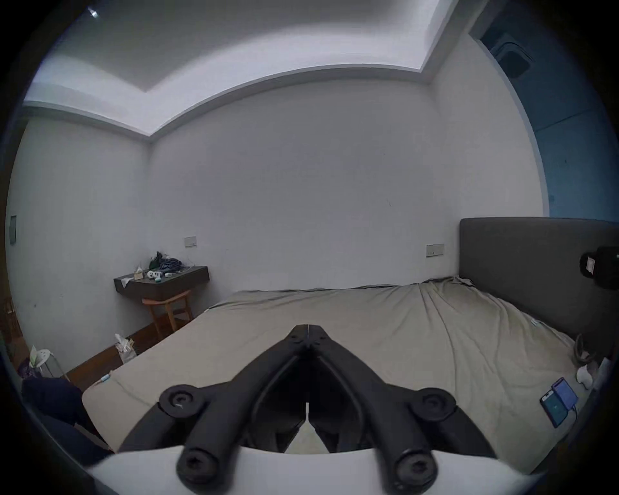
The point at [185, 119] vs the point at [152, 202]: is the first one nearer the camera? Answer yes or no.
Yes.
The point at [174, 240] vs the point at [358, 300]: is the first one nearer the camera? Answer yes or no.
No.
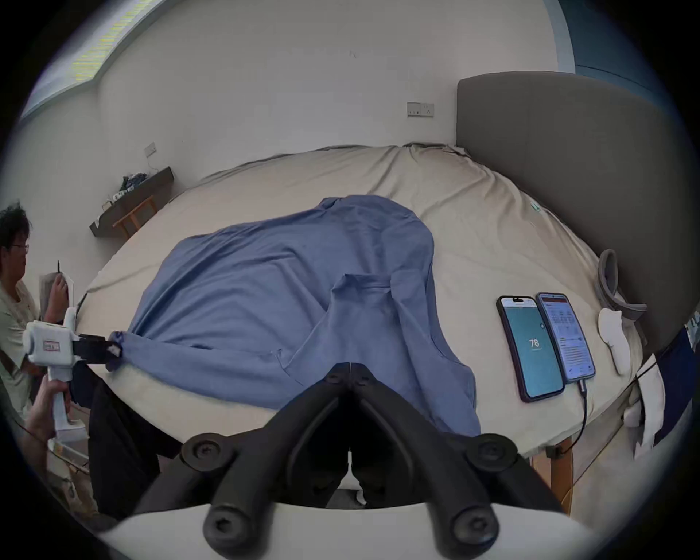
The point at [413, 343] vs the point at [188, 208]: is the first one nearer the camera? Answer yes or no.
Yes.
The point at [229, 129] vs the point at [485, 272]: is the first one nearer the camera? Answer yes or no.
No.
